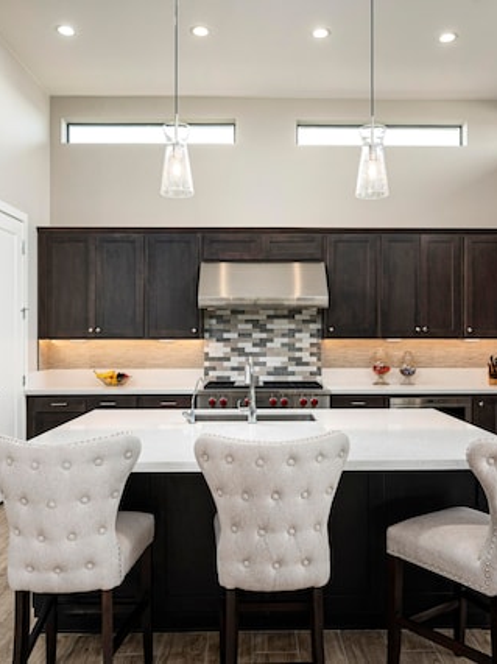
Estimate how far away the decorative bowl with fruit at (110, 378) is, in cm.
575.8
